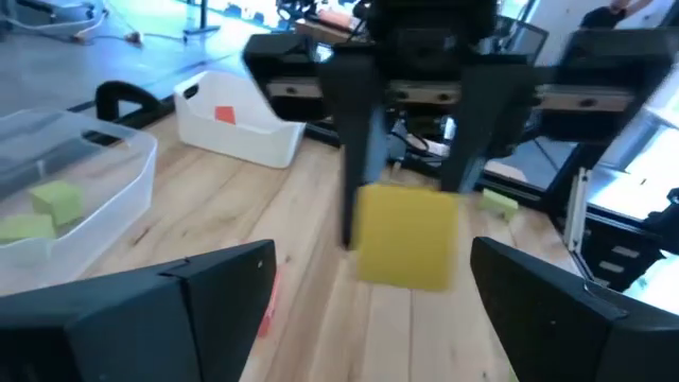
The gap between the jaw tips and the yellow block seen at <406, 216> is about 1.7 cm.
